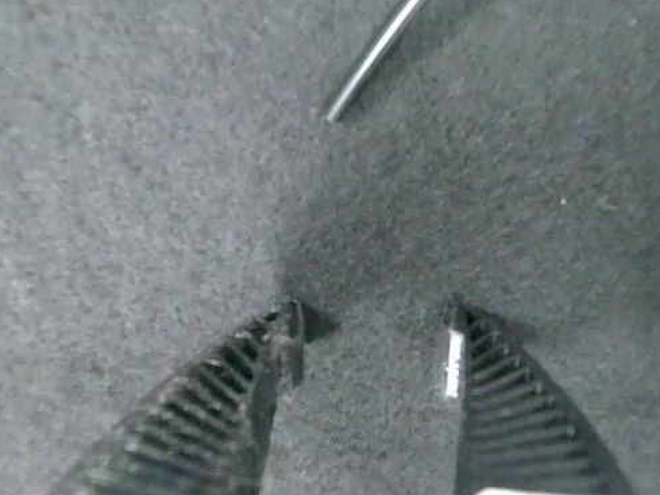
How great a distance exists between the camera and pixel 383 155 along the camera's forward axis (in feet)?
0.356

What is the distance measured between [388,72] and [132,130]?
0.150 feet

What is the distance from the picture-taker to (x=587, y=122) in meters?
0.104

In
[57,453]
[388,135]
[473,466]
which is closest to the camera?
[473,466]

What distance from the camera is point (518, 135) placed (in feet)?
0.348

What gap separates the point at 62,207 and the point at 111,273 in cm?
1.5

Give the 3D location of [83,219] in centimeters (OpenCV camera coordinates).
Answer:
(-4.6, -0.5, 11.6)

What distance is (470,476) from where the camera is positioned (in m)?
0.084

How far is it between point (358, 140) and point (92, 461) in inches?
2.55

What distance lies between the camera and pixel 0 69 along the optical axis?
105 mm

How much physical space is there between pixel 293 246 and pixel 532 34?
0.182ft

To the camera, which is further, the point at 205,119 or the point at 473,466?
the point at 205,119

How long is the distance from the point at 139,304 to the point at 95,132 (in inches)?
1.37

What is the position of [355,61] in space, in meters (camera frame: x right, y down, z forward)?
(0.004, -0.031, 0.102)

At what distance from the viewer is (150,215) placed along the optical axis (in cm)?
11.5

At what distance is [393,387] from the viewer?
5.09 inches

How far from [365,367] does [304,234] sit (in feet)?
0.106

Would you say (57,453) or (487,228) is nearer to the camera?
(487,228)

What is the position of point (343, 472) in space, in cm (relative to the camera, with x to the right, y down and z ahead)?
(0.3, 5.1, 14.0)

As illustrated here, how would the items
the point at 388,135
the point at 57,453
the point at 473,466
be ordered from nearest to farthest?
the point at 473,466 → the point at 388,135 → the point at 57,453

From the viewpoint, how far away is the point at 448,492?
5.54 inches

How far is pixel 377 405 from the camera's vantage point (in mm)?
131
